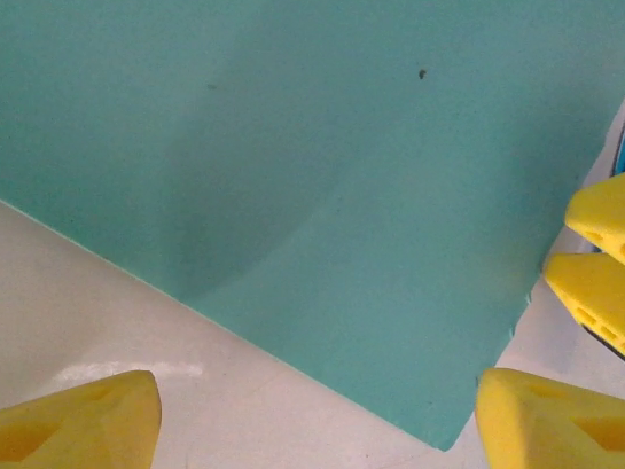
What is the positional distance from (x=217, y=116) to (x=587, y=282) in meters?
0.199

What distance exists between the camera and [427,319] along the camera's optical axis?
0.611ft

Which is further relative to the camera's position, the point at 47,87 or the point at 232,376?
the point at 232,376

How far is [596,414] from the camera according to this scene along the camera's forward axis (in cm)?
7.2

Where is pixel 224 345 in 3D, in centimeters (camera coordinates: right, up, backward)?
(-2.5, -3.1, -12.7)

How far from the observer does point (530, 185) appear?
215mm

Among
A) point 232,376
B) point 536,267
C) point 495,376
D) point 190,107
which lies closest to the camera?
point 495,376

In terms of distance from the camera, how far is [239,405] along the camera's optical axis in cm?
13.5

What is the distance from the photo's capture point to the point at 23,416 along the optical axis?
0.239 feet

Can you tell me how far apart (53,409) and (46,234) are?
0.037 meters

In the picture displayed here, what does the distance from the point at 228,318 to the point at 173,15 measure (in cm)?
7.8

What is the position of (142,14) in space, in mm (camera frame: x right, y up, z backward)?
(-37, 48, -96)

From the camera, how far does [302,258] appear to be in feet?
0.453

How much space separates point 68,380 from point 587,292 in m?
0.222

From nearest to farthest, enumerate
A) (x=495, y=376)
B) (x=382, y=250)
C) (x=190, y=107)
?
(x=495, y=376)
(x=190, y=107)
(x=382, y=250)

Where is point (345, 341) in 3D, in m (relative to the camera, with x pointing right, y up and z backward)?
(0.012, -0.037, -0.158)

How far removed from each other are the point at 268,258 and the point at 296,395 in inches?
1.96

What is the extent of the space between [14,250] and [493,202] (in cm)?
17.8

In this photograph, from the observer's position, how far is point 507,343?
0.235 meters

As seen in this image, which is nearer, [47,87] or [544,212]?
[47,87]

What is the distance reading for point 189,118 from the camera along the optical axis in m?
0.107

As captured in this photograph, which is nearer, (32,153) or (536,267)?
(32,153)

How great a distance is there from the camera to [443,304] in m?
0.191
